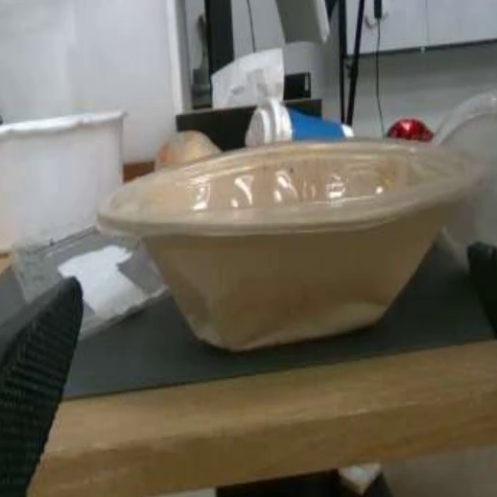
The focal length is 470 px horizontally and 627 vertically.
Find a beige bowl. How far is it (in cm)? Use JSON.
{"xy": [281, 241], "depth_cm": 19.3}
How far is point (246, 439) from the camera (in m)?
0.187
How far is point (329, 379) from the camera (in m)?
0.212
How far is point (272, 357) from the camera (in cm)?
23.1
